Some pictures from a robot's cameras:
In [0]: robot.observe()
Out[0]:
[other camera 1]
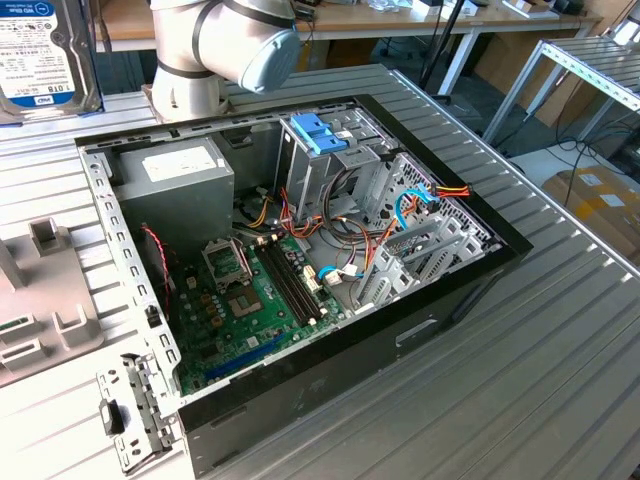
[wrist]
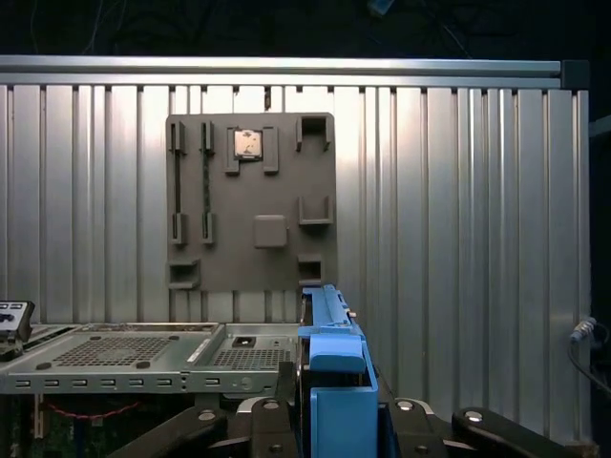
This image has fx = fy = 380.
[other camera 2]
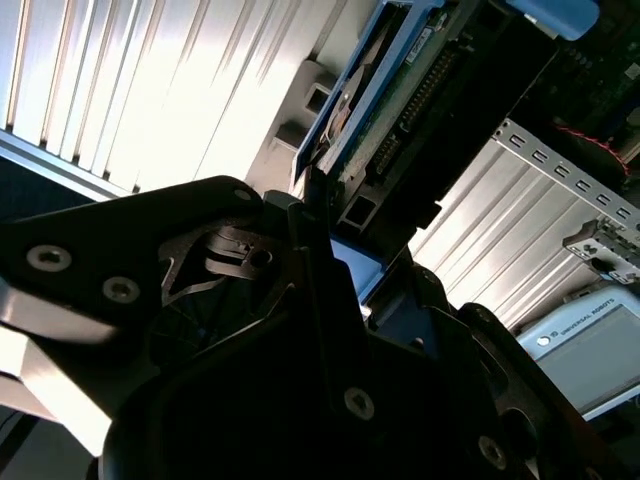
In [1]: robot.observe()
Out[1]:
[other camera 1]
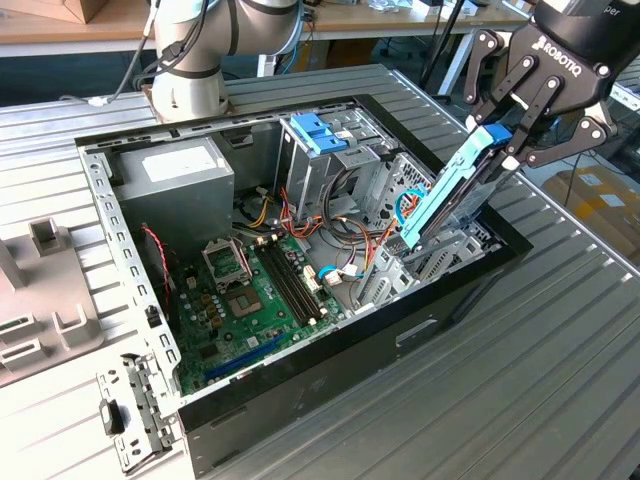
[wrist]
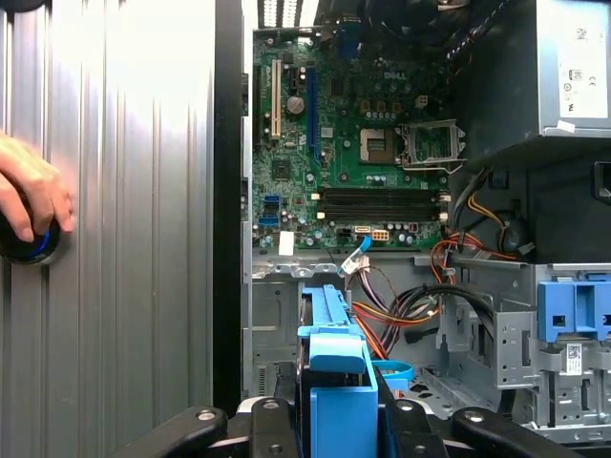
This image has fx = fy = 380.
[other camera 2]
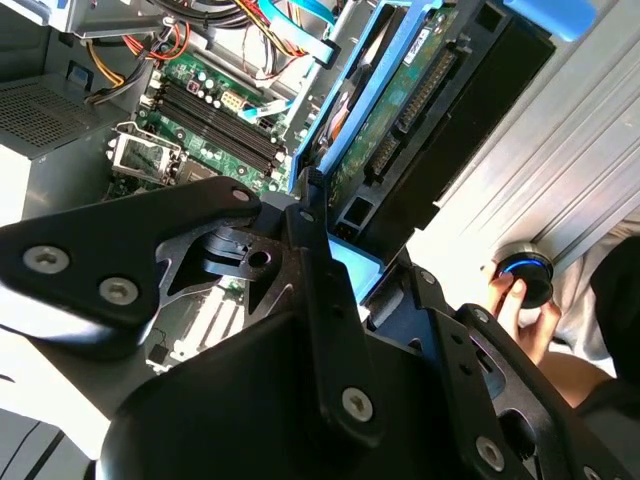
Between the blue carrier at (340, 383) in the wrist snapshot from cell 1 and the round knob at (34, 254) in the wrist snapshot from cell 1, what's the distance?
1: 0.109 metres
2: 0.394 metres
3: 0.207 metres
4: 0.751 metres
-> 2: 0.394 metres
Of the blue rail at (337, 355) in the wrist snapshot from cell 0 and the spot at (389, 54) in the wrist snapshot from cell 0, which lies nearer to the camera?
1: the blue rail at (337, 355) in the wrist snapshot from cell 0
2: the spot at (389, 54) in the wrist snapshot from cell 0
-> 1: the blue rail at (337, 355) in the wrist snapshot from cell 0
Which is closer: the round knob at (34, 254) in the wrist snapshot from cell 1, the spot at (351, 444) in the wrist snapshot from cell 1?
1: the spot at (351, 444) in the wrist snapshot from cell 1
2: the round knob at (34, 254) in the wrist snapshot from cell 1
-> 1: the spot at (351, 444) in the wrist snapshot from cell 1
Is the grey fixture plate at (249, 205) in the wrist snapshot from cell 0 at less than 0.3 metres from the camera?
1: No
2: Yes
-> 1: No
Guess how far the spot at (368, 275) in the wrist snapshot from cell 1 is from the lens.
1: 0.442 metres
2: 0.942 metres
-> 1: 0.442 metres
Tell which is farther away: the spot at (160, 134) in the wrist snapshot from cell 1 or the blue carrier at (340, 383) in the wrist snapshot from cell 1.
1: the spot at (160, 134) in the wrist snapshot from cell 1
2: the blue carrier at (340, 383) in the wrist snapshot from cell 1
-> 1: the spot at (160, 134) in the wrist snapshot from cell 1
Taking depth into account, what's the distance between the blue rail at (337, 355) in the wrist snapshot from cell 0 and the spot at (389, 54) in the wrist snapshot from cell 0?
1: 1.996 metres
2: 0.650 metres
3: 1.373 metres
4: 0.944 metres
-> 3: 1.373 metres
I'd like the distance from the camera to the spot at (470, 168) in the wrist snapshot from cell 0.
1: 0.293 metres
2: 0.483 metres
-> 2: 0.483 metres
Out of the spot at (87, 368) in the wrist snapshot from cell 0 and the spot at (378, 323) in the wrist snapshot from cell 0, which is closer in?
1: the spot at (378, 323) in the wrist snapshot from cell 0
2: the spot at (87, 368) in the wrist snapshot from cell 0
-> 2: the spot at (87, 368) in the wrist snapshot from cell 0
